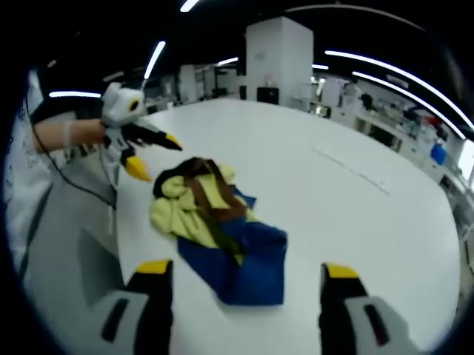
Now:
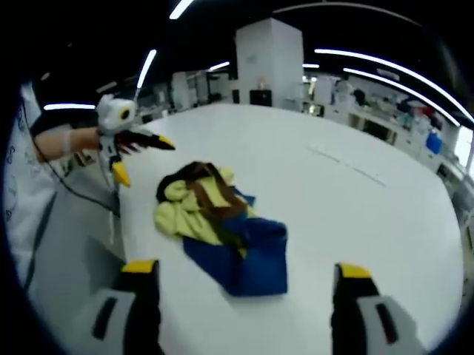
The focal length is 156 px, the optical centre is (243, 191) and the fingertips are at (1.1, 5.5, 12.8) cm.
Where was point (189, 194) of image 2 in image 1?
[187, 191]
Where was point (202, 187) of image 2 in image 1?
[201, 185]
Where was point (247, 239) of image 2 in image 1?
[245, 245]
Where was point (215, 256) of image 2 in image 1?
[210, 259]
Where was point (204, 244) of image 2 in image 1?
[198, 246]
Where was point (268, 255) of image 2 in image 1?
[266, 263]
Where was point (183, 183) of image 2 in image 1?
[181, 179]
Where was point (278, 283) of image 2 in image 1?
[274, 294]
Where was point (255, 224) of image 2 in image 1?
[254, 230]
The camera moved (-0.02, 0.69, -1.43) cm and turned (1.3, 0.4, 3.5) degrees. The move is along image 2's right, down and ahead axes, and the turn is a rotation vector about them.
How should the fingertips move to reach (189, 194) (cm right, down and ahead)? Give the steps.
Match in image 1: (187, 191)
Lens distortion: small
Without the rotation = (187, 191) rotated by (-1.3, -0.4, -3.5) degrees = (186, 198)
Shift in y = 198 - 194 = 4 px, too small to triangulate
Depth: about 24.0 cm
Right of the camera: about -8.7 cm
Down from the camera: about 0.4 cm
Offset = (right, down, depth) - fingertips = (-8.7, 0.4, 24.0) - (1.1, 5.5, 12.8) = (-9.8, -5.1, 11.2) cm
Between the fingers? no
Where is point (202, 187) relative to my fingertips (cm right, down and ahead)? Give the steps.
Match in image 1: (201, 185)
Lens distortion: small
Without the rotation = (201, 185) rotated by (-1.3, -0.4, -3.5) degrees = (200, 191)
Shift in y = 191 - 187 = 4 px, too small to triangulate
Depth: about 25.4 cm
Right of the camera: about -6.9 cm
Down from the camera: about -0.7 cm
Offset = (right, down, depth) - fingertips = (-6.9, -0.7, 25.4) - (1.1, 5.5, 12.8) = (-8.0, -6.2, 12.6) cm
Between the fingers? no
